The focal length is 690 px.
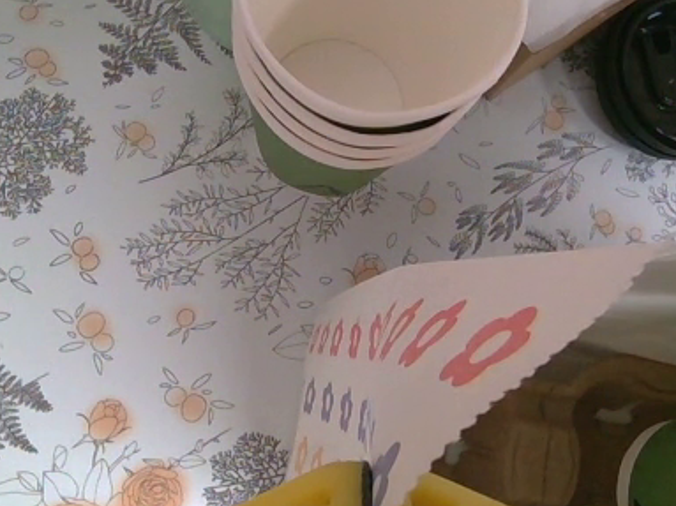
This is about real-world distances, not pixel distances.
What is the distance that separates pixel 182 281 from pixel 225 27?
0.124 m

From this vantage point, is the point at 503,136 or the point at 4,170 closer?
the point at 4,170

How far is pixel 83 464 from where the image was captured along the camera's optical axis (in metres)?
0.314

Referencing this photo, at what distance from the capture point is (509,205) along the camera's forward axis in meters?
0.363

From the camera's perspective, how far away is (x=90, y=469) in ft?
1.030

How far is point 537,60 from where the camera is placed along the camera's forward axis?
341mm

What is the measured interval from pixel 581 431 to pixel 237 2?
23.5 cm

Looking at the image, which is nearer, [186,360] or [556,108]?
[186,360]

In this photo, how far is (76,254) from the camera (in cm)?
32.7

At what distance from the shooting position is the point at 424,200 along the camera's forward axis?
35.6 centimetres

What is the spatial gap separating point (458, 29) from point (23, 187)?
21.6cm

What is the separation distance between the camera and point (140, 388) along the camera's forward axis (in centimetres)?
32.2

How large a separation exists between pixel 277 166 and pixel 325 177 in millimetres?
28

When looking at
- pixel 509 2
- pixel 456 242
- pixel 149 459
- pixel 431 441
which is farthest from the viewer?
pixel 456 242

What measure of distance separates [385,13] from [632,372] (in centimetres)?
19.2

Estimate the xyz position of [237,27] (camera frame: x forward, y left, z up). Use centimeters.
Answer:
(20.9, 3.0, 6.9)

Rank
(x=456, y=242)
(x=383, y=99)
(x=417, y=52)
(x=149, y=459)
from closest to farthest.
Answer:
(x=417, y=52) → (x=383, y=99) → (x=149, y=459) → (x=456, y=242)

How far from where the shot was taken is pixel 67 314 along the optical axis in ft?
1.059

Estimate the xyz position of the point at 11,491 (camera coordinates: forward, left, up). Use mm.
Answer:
(308, 145, -106)

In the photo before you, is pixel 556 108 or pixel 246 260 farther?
pixel 556 108

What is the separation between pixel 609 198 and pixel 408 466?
1.087ft

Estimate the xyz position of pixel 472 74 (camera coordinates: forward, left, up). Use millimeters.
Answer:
(217, -43, 57)

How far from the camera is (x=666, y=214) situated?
0.375 metres
